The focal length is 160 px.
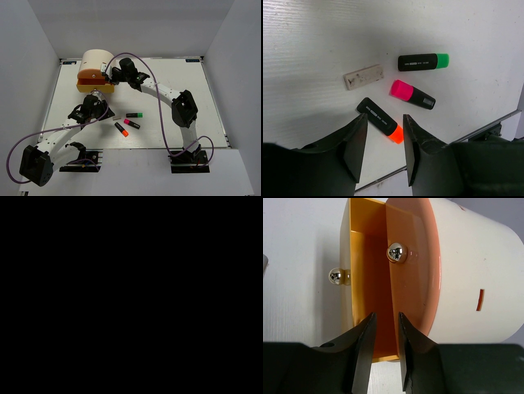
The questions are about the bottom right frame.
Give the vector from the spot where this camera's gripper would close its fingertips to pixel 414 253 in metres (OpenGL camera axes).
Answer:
(0.026, 0.060, -0.002)

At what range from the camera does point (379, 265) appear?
10.45 inches

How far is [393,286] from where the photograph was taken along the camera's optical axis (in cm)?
18.3

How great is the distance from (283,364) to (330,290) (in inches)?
12.74

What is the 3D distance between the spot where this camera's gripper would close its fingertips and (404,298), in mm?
27

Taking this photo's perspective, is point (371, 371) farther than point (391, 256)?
Yes

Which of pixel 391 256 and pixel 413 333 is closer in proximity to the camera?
pixel 413 333

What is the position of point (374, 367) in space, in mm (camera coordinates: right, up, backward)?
(-39, -143, -331)

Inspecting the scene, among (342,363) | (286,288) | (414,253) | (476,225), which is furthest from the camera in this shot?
(286,288)

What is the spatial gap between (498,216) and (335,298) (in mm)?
479

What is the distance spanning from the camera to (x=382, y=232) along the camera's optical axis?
0.903 feet

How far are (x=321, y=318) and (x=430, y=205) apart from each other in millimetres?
273

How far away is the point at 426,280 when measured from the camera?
13.4 cm

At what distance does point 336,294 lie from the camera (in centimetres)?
33.8

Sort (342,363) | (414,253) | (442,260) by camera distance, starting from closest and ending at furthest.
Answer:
1. (342,363)
2. (442,260)
3. (414,253)

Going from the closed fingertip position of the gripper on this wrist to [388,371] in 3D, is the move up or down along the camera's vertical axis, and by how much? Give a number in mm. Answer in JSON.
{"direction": "down", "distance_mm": 139}

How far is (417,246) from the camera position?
5.84 inches

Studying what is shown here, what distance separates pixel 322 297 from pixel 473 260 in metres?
0.283

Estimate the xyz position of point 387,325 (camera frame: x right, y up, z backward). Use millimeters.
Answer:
(-9, -40, -237)

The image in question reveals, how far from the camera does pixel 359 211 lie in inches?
9.19

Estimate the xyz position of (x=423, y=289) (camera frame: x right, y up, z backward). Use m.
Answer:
(0.025, 0.007, -0.137)

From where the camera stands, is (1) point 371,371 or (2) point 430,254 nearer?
(2) point 430,254

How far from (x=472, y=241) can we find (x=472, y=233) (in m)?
0.011

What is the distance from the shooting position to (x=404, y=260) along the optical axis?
165 mm

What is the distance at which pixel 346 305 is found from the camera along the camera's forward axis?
204mm

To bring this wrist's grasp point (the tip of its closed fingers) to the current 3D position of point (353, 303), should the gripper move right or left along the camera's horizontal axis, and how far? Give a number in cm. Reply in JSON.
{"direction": "left", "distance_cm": 3.9}

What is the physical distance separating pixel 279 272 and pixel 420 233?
291 mm
